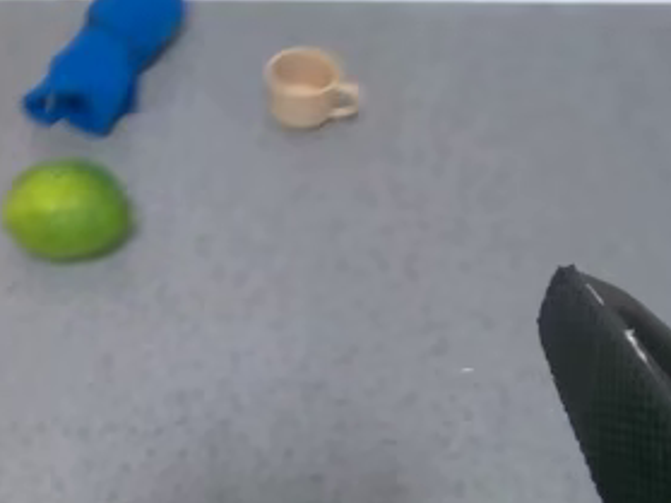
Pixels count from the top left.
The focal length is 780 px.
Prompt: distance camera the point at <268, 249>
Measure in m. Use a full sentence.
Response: The point at <268, 249> has a depth from the camera of 0.548 metres.

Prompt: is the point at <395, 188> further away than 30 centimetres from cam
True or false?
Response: true

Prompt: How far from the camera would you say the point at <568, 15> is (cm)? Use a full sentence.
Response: The point at <568, 15> is at a depth of 75.6 centimetres.

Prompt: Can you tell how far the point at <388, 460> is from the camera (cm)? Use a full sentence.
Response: The point at <388, 460> has a depth from the camera of 46.2 centimetres.

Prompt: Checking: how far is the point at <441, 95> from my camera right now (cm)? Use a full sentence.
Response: Seen from the camera, the point at <441, 95> lies at a depth of 67.1 centimetres.

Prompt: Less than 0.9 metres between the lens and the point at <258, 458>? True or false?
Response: true

